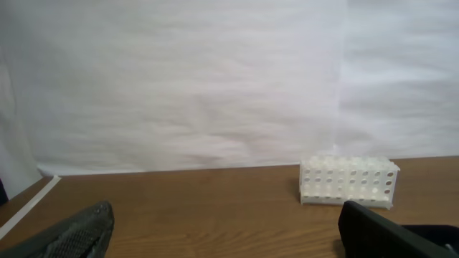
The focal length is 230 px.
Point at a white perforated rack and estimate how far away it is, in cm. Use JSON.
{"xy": [340, 179], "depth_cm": 48.5}
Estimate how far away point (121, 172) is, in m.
0.712
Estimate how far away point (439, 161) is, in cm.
64.2
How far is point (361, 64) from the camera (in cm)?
59.7
